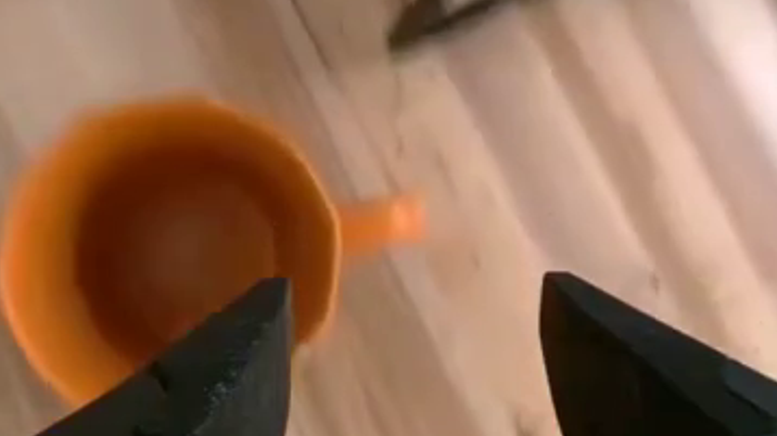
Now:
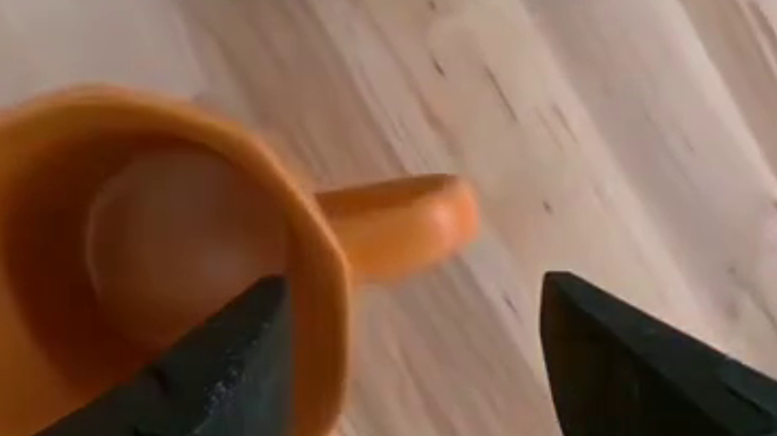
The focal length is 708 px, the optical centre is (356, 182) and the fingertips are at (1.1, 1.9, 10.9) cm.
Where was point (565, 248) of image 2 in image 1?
[489, 297]
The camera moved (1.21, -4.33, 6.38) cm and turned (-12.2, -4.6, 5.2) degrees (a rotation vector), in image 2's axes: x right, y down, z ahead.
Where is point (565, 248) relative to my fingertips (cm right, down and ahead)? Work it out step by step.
In image 1: (489, 297)
Lens distortion: small
Corrected for the turn = (489, 297) rotated by (12.2, 4.6, -5.2) degrees = (551, 131)
Disparity in y = 131 - 248 = -117 px
Pixels from centre = 131 - 182 = -51 px
Depth = (focal length * move down - pixels from centre * move ahead) / disparity = (708 * (-4.33) - (-51) * 6.38) / (-117) = (-3065.64 - (-325.38)) / (-117) = -2740.26 / (-117) = 23.4 cm
Right of the camera = (x - centre x) * depth / focal length = (565 - 356) * 23.4 / 708 = 6.9 cm
Down from the camera = (y - centre y) * depth / focal length = (248 - 182) * 23.4 / 708 = 2.2 cm
From the fingertips = (right, down, depth) - fingertips = (6.9, 2.2, 23.4) - (1.1, 1.9, 10.9) = (5.8, 0.3, 12.5) cm
If I closed now, would that point be between the fingertips? no
